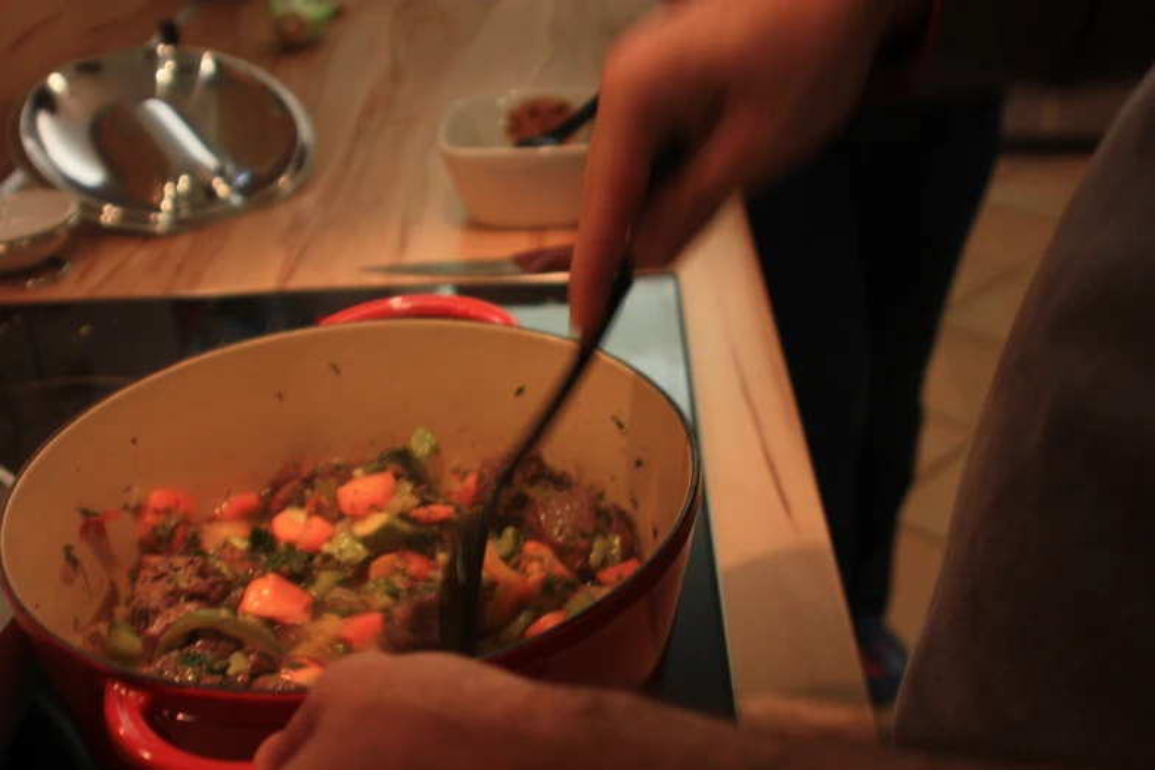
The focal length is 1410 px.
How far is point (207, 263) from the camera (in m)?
0.913
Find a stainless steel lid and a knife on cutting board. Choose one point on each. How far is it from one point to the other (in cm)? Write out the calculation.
Stainless steel lid: pixel (165, 137), depth ≈ 102.5 cm
Knife on cutting board: pixel (491, 266), depth ≈ 88.1 cm
Difference across the image ≈ 26.8 cm
Depth difference = 102.5 - 88.1 = 14.4 cm
Straight-line distance = sqrt(difference across the image^2 + depth difference^2) = sqrt(26.8^2 + 14.4^2) = 30.4 cm
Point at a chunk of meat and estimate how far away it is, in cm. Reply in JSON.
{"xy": [174, 586], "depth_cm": 65.1}
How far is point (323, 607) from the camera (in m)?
0.667
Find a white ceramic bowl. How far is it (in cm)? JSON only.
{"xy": [511, 167], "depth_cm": 89.2}
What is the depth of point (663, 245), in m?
0.626
